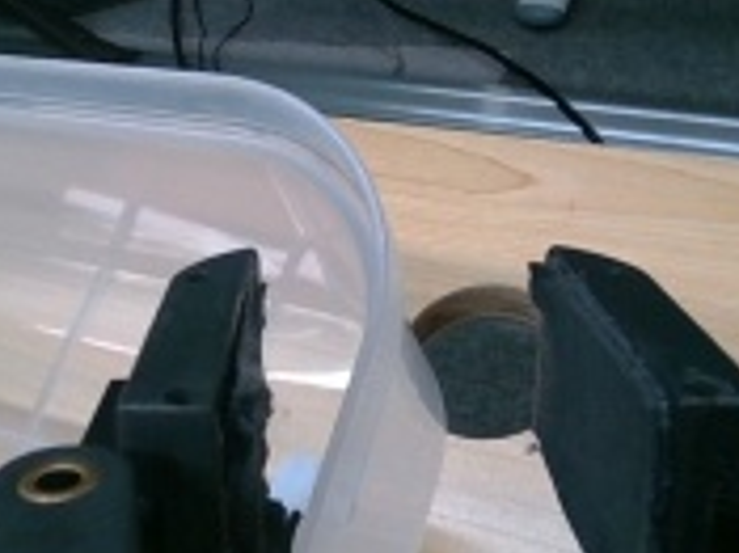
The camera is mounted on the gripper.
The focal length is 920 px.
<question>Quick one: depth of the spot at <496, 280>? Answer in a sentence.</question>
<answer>Along the camera's viewing axis, the spot at <496, 280> is 276 millimeters out.</answer>
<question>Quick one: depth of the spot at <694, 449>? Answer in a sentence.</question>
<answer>Along the camera's viewing axis, the spot at <694, 449> is 74 millimeters out.</answer>
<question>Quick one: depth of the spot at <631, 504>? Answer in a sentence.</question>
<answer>Along the camera's viewing axis, the spot at <631, 504> is 79 millimeters out.</answer>
